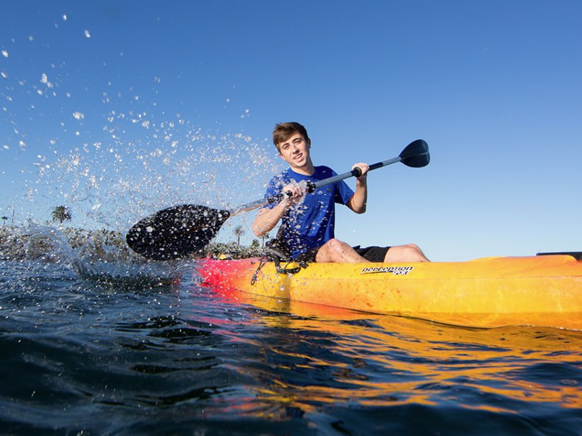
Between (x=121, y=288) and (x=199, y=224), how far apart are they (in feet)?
4.11

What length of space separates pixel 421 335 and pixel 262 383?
174cm

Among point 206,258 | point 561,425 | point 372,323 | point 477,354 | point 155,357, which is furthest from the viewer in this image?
point 206,258

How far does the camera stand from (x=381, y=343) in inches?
110

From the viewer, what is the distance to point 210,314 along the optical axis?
12.0ft

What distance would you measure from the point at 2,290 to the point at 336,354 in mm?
3785

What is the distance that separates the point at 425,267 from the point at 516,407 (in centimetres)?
240

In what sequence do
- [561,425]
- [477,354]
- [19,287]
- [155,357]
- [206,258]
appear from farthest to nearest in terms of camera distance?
[206,258] → [19,287] → [477,354] → [155,357] → [561,425]

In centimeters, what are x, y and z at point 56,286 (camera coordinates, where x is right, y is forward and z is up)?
(-293, 525, -85)

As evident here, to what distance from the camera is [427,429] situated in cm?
140

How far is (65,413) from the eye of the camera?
1327 millimetres

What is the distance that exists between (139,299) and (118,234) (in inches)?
89.9

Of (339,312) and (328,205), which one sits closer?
(339,312)

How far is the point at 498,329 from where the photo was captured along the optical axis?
3.44 meters

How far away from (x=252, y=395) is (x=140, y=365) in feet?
1.93

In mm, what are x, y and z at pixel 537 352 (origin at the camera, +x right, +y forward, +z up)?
(1403, 2650, -776)

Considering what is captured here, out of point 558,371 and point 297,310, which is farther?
point 297,310

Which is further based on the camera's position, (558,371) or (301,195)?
(301,195)

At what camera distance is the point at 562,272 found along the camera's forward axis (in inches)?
132

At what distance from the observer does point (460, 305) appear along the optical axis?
3645 millimetres

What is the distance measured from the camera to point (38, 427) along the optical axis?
3.95 ft

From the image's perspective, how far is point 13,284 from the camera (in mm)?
5217

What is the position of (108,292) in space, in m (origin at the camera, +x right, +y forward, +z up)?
(-2.07, 4.81, -0.84)
